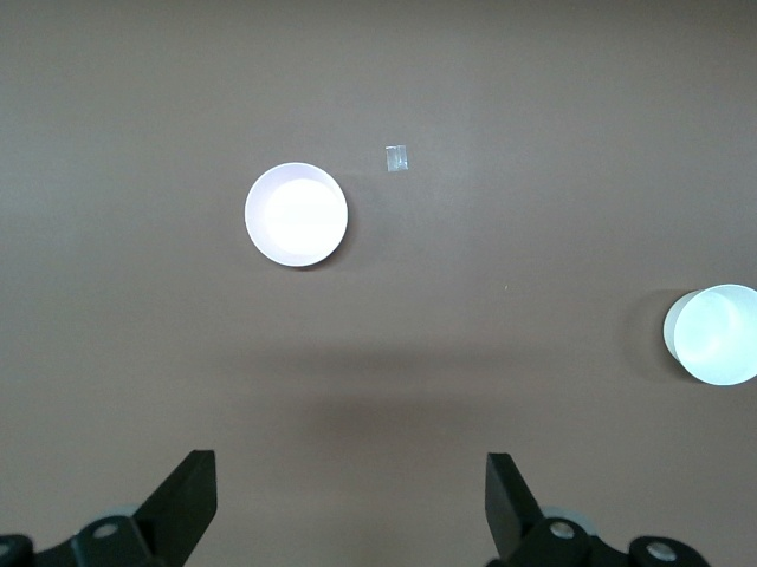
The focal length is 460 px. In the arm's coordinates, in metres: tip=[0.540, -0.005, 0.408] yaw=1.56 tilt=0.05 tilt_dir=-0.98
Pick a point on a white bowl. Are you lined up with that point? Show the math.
White bowl: pixel (296, 207)
Spot straight below the gripper: (389, 299)
Offset right in the picture ≈ -0.112 m
Offset up in the picture ≈ 0.116 m
Picture right, in the arm's axes = (cos(yaw), sin(yaw)) = (cos(1.56), sin(1.56)) = (0.011, 1.000)
Picture up, in the arm's axes = (-sin(yaw), cos(yaw)) = (-1.000, 0.011)
Move = offset right × picture right + offset up × picture up = -0.112 × (0.011, 1.000) + 0.116 × (-1.000, 0.011) = (-0.117, -0.111) m
Target = tip + move = (0.540, -0.005) + (-0.117, -0.111) = (0.423, -0.116) m
Length of the move = √((-0.117)² + (-0.111)²) = 0.161 m
Lined up (within 0.02 m)? 0.161 ≥ 0.02, so no
